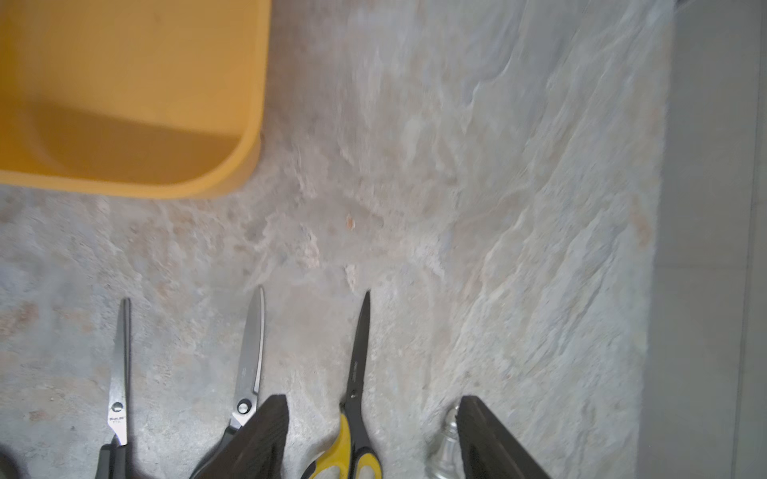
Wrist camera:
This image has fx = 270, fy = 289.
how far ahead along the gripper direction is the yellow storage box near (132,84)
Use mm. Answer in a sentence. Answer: Moving straight along its axis, the tool tip reaches the level of the yellow storage box near (132,84) after 154 millimeters.
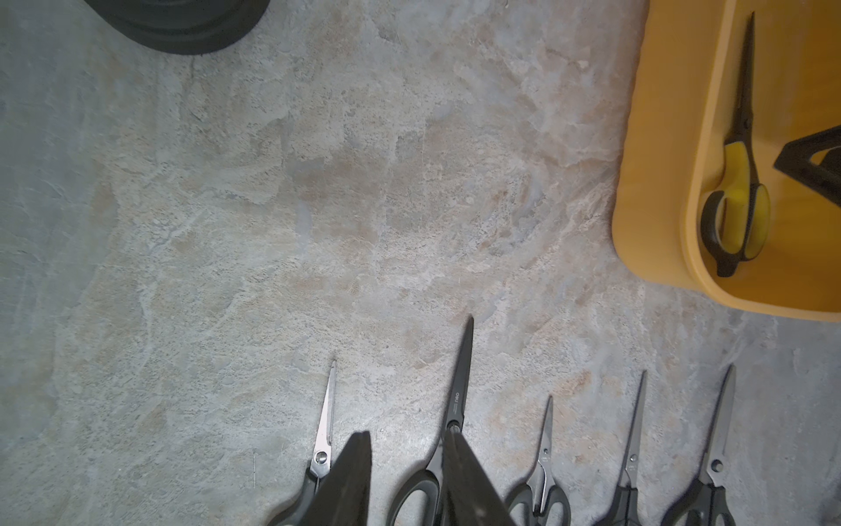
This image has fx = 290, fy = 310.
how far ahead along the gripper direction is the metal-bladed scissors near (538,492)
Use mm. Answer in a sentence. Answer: Moving straight along its axis, the tool tip reaches the level of the metal-bladed scissors near (538,492) after 68 millimeters.
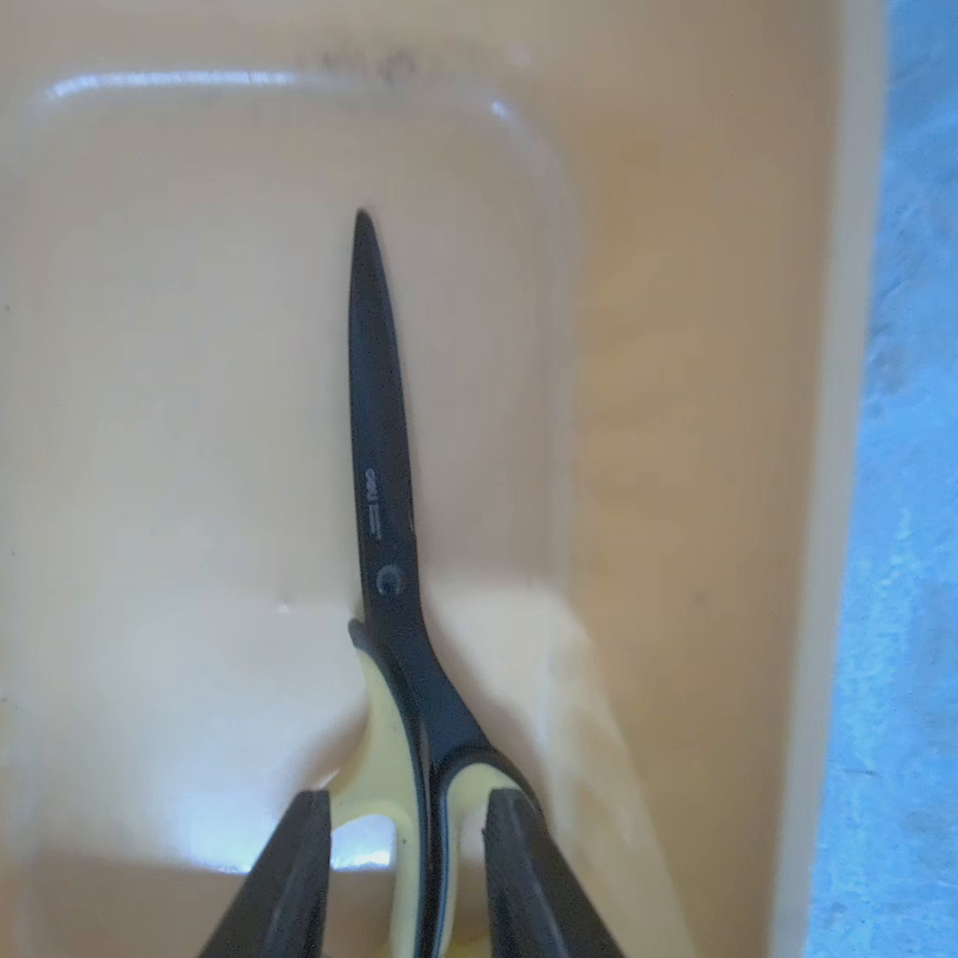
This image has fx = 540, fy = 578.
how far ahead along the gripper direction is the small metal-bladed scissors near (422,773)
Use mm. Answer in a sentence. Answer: Moving straight along its axis, the tool tip reaches the level of the small metal-bladed scissors near (422,773) after 26 millimeters.
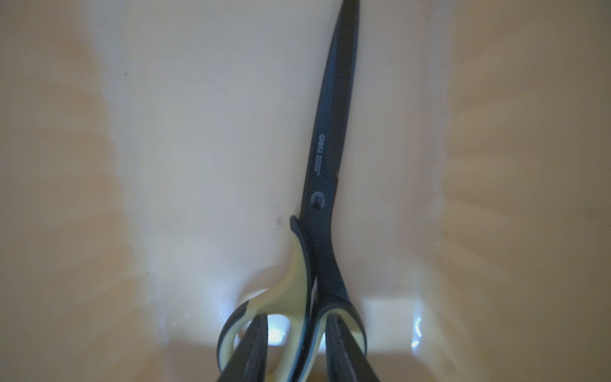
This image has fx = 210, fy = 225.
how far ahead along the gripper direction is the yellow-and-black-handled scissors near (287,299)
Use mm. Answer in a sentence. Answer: Moving straight along its axis, the tool tip reaches the level of the yellow-and-black-handled scissors near (287,299) after 6 millimeters.
